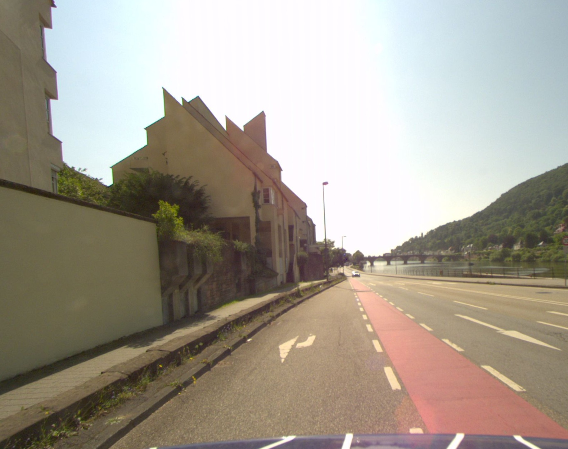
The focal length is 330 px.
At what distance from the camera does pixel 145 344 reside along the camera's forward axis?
7.94 meters

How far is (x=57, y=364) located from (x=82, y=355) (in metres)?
0.64

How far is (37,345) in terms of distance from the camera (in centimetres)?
584

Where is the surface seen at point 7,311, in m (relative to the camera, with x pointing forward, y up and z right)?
(5.46, -1.30, -3.84)

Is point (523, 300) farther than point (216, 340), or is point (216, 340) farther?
point (523, 300)

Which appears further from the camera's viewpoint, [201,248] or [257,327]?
[201,248]

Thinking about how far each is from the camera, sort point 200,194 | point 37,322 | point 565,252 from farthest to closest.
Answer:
point 200,194 → point 565,252 → point 37,322

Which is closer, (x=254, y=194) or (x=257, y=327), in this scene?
(x=257, y=327)

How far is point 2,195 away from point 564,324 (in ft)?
39.4

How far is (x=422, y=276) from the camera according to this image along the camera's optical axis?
156 ft

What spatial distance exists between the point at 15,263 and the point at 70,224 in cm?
137

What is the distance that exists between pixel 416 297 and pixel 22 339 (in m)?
15.5

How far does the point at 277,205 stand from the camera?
32146mm

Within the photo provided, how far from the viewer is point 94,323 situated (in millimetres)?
7189

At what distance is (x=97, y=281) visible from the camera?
24.5 ft

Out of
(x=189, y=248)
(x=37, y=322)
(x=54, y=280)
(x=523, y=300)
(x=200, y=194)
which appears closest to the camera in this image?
(x=37, y=322)

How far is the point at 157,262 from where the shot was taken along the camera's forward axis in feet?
32.6

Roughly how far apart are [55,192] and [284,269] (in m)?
20.7

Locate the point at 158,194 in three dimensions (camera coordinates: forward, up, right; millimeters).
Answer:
(24178, 1781, -7847)

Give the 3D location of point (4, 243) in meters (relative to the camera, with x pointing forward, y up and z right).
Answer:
(5.62, -0.34, -3.87)

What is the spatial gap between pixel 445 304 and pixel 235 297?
1085cm

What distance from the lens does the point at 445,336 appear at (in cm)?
701

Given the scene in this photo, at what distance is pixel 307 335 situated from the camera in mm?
8207
